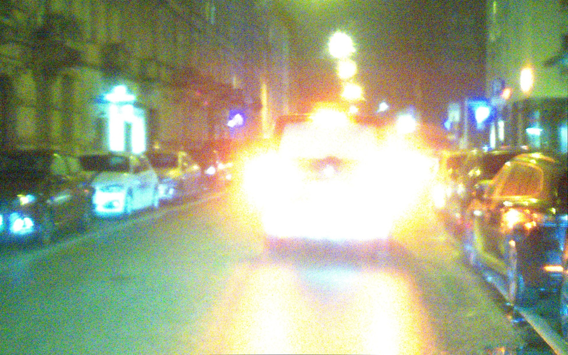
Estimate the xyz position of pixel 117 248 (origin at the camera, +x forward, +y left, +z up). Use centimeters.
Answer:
(1482, 240, -109)

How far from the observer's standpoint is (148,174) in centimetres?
2231

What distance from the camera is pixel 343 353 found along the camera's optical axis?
7.43 metres

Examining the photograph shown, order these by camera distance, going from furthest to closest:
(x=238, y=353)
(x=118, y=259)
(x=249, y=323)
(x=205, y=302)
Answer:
1. (x=118, y=259)
2. (x=205, y=302)
3. (x=249, y=323)
4. (x=238, y=353)

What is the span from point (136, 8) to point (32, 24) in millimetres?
12537

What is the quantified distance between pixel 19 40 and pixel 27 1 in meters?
1.50

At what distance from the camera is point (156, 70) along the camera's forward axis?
140 ft

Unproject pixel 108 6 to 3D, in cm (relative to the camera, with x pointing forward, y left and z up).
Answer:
(3643, 625, 597)

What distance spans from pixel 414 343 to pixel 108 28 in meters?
30.3

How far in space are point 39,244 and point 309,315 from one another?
730 centimetres

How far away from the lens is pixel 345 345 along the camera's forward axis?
7.79m

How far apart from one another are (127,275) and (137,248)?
8.12ft

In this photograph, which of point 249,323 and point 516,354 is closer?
point 516,354

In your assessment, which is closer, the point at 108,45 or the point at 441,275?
the point at 441,275

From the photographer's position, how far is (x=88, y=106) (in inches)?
1356

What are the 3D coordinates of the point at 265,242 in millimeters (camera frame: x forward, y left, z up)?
(13534, 223, -903)

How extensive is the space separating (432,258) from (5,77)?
52.5 ft

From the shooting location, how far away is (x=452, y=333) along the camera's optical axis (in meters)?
8.43

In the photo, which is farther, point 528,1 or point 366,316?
point 528,1

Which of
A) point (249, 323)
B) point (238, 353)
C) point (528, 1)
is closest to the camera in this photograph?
point (238, 353)

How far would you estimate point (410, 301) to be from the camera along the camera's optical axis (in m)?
9.82

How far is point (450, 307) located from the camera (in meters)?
9.75

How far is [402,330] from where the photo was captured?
836cm
